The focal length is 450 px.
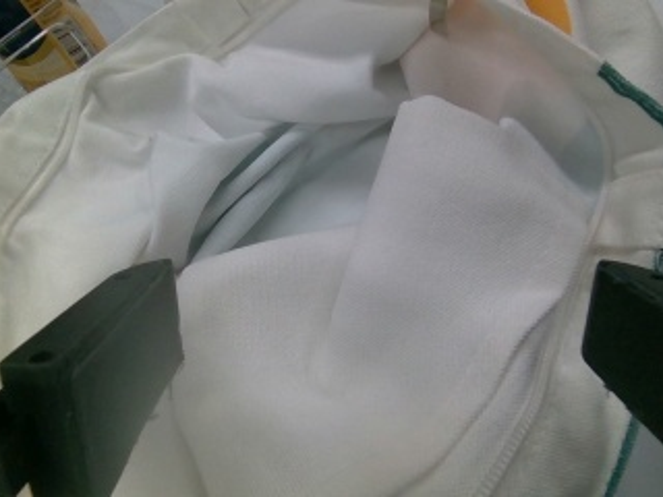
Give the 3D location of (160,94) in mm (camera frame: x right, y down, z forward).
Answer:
(-84, -76, 221)

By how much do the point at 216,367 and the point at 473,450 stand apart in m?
0.081

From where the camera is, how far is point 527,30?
0.495 feet

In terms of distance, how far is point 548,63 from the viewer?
6.17 inches

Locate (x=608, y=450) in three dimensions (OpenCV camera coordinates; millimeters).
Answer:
(69, 51, 111)

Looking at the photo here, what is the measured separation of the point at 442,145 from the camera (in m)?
0.151

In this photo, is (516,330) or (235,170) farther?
(235,170)

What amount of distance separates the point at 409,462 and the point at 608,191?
107mm

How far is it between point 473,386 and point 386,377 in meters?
0.025

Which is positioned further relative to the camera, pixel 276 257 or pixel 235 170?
pixel 235 170

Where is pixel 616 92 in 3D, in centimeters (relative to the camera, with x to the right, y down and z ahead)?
(8.6, -4.7, 13.3)

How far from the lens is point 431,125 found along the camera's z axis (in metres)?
0.156

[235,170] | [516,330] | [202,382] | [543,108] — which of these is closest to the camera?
[516,330]

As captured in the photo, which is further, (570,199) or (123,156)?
(123,156)

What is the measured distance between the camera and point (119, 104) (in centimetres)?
21.9

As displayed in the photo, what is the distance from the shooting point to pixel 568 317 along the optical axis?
12.9 cm

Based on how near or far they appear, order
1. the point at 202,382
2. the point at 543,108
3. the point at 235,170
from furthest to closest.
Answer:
the point at 235,170, the point at 543,108, the point at 202,382

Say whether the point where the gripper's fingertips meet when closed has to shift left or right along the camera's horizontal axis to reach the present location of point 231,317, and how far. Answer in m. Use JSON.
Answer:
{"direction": "left", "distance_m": 0.044}

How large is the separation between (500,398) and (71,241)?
0.559 feet

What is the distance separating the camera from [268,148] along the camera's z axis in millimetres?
211

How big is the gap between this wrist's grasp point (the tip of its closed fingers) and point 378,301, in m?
0.027

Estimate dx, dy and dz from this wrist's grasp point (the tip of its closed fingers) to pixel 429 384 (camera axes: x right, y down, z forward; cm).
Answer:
(1.6, 3.0, 0.8)

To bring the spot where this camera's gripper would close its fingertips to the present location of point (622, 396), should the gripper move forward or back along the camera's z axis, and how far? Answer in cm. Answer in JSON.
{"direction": "back", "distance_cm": 3.1}

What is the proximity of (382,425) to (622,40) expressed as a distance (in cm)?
18.0

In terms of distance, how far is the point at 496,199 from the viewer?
0.140 metres

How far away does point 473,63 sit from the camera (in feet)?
0.604
